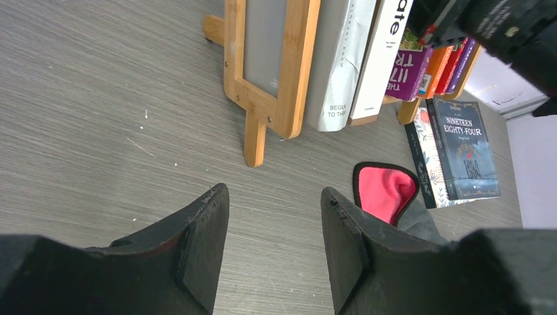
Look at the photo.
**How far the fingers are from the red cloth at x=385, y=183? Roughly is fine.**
It measures 37 cm.

